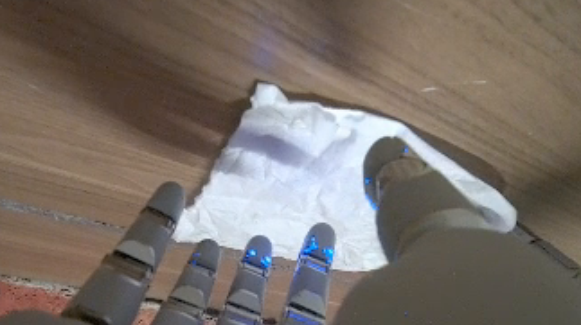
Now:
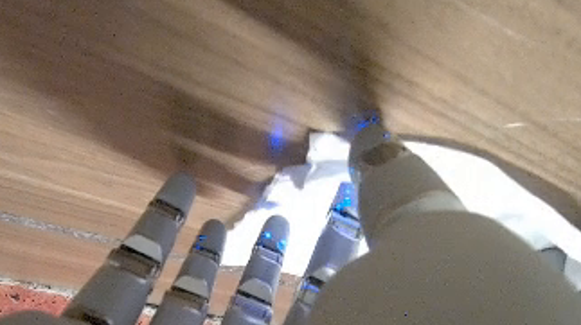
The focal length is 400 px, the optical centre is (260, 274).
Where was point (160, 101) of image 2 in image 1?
[131, 74]
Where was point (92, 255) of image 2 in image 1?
[73, 241]
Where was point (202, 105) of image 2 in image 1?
[168, 77]
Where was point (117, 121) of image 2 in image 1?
[93, 94]
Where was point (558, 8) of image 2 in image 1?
out of view
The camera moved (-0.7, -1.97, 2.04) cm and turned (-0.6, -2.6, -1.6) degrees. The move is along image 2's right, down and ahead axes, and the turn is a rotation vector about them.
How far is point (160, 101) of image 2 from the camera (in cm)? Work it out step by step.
In image 1: (131, 74)
Lens distortion: small, but non-square pixels can throw off triangulation
Depth ~ 13.1 cm
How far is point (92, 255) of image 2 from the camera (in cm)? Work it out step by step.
In image 1: (73, 241)
Lens distortion: small
Without the rotation = (73, 241) rotated by (0.6, 2.6, 1.6) degrees = (96, 233)
Disparity in y = 233 - 255 = -22 px
Pixels from centre = 233 - 274 = -41 px
Depth = (focal length * move down - pixels from centre * move ahead) / disparity = (400 * (-1.97) - (-41) * 2.04) / (-22) = (-788 - (-83.64)) / (-22) = -704.36 / (-22) = 32.0 cm
